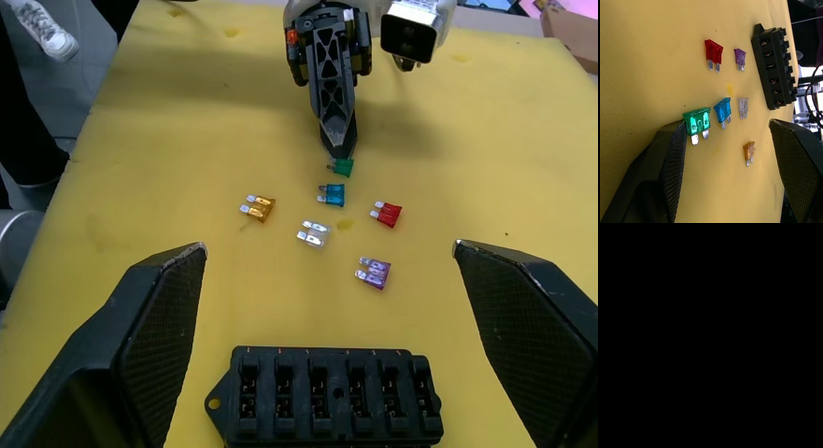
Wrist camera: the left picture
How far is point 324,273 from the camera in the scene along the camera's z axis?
0.222m

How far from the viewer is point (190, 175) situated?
9.79 inches

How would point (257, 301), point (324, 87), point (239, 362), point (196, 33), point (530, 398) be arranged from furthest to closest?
1. point (196, 33)
2. point (324, 87)
3. point (257, 301)
4. point (239, 362)
5. point (530, 398)

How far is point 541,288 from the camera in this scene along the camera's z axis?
0.227 ft

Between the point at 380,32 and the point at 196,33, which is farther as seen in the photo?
the point at 196,33

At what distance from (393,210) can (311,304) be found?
0.094 metres

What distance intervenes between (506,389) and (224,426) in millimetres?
125

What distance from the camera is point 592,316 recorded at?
0.207 feet

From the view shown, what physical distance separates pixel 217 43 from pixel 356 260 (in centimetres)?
25.3

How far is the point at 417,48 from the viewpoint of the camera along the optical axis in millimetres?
260

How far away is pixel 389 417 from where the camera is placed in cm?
15.4

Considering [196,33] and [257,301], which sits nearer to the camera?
[257,301]

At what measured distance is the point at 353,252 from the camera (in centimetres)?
23.5

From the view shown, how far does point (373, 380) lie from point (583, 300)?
11.5 cm

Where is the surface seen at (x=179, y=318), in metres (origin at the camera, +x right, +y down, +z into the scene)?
(-0.026, 0.021, 0.082)

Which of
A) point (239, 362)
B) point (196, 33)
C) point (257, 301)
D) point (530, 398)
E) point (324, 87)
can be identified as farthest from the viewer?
point (196, 33)

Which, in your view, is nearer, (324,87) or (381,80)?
(324,87)

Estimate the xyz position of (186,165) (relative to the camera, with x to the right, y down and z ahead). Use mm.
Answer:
(-74, -39, 252)

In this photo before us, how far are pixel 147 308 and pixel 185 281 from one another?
0.074 feet

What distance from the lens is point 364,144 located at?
29.7 cm

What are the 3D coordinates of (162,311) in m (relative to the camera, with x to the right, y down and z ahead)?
(-0.026, 0.017, 0.072)

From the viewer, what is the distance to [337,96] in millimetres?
255

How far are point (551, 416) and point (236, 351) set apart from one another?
0.134 meters
